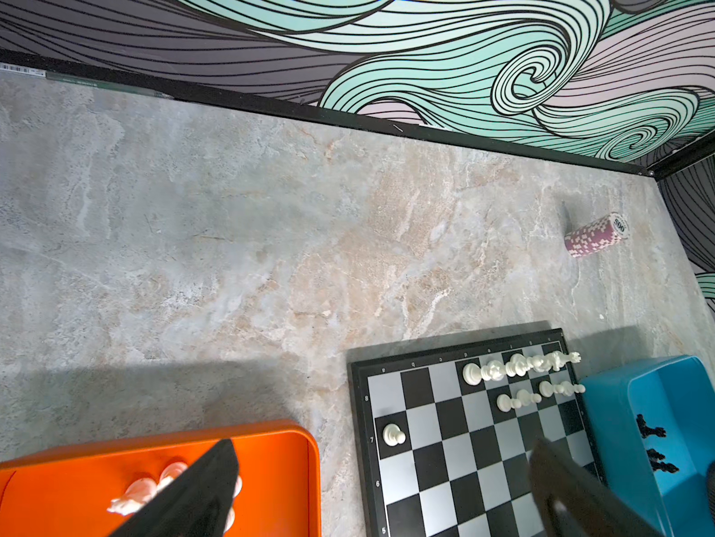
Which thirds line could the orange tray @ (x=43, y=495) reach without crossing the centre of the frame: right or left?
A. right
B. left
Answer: B
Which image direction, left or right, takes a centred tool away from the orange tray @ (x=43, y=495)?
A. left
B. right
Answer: B
